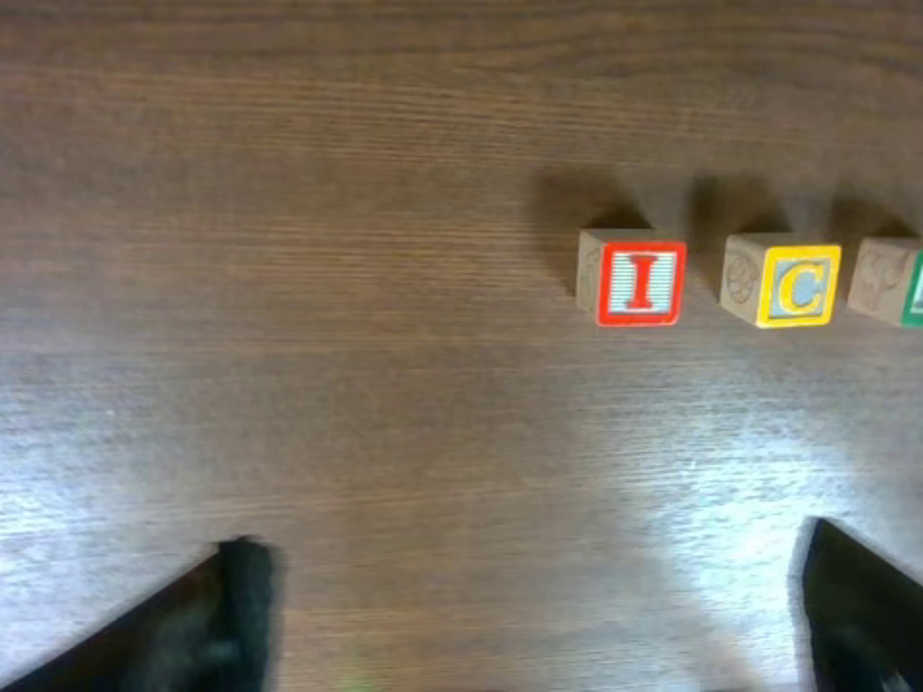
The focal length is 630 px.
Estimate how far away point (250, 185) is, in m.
0.215
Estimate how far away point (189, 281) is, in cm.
22.2
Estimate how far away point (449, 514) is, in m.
0.268
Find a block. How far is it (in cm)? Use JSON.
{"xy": [781, 270], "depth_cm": 22.2}
